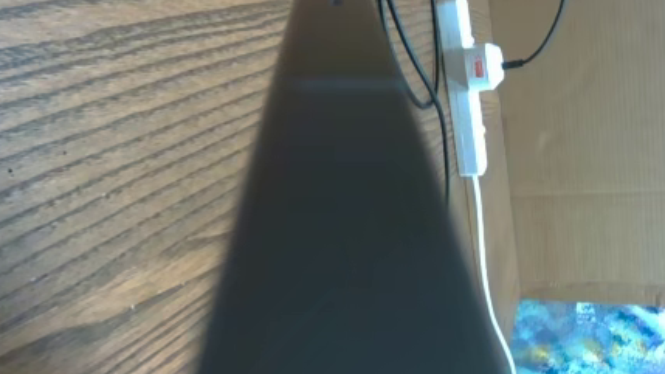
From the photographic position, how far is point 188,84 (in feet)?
0.648

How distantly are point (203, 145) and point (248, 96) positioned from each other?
0.131 feet

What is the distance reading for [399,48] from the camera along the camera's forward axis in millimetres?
424

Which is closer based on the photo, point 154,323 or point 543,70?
point 154,323

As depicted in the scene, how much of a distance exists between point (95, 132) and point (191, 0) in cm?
7.4

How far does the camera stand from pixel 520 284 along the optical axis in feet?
3.320

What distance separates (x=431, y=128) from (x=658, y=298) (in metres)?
0.704

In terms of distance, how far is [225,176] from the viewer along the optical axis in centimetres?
21.6

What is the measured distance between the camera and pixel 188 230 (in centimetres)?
19.4

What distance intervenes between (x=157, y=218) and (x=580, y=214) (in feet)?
3.013

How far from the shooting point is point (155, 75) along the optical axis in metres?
0.183

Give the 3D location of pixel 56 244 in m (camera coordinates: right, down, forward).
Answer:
(-0.080, 0.017, 0.147)

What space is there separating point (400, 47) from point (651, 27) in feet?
1.981

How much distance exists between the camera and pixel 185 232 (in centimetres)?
19.4

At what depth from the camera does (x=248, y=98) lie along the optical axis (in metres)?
0.233

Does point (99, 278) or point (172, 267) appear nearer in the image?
point (99, 278)

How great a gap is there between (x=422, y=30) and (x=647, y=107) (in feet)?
1.823

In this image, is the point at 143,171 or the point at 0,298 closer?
the point at 0,298

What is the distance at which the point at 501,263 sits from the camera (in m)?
0.846

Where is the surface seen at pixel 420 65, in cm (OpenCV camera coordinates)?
(8.5, -11.7, 48.1)

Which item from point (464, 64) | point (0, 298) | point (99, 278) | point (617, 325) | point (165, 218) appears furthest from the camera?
point (617, 325)

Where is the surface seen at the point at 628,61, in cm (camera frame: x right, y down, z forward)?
(49.6, -21.0, 82.4)

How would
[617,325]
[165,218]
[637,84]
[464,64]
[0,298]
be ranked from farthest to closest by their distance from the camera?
1. [617,325]
2. [637,84]
3. [464,64]
4. [165,218]
5. [0,298]
